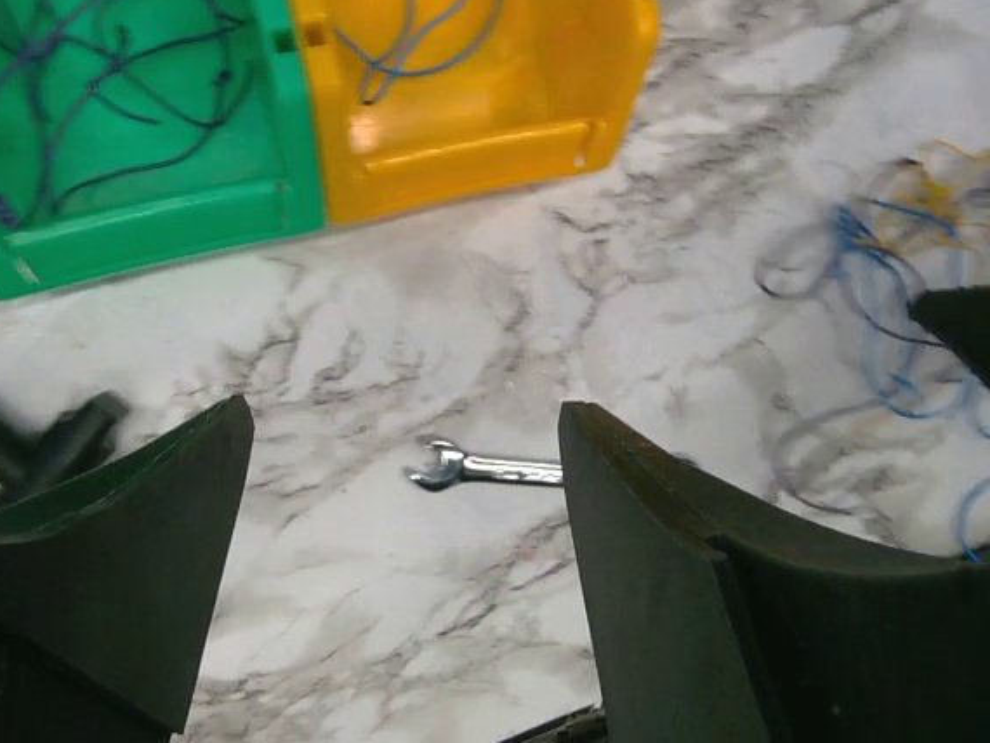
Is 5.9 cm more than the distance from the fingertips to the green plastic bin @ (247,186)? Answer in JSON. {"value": false}
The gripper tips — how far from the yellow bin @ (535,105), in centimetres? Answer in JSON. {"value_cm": 19.9}
